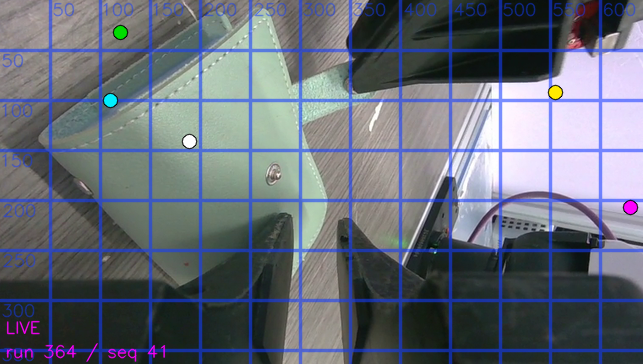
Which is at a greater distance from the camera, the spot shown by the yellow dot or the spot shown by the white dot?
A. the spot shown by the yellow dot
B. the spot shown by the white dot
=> A.
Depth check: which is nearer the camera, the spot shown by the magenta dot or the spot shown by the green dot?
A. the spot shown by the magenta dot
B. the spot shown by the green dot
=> B.
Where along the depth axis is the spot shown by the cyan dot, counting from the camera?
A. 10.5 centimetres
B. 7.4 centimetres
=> A.
